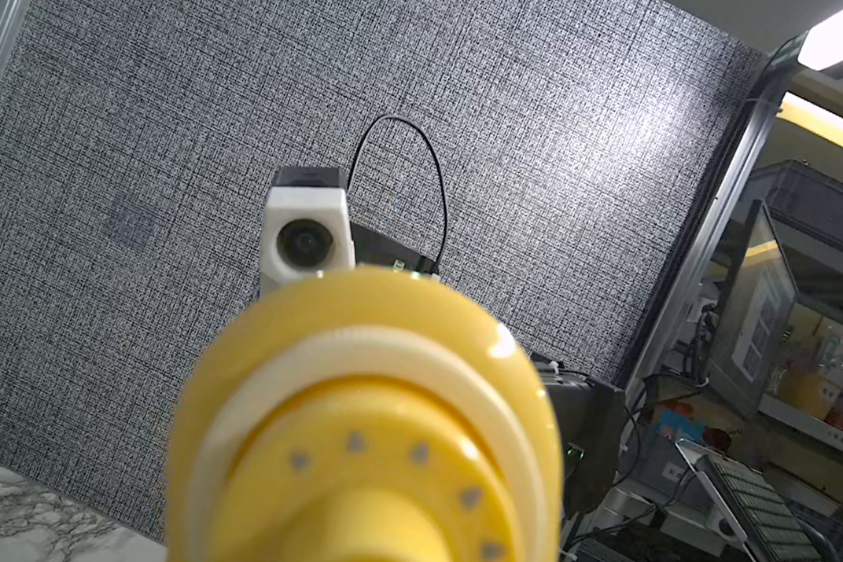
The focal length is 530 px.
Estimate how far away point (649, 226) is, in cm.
72.6
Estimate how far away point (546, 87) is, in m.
0.719
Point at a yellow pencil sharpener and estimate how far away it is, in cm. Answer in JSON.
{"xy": [362, 472], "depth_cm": 5.6}
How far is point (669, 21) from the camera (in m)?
0.711
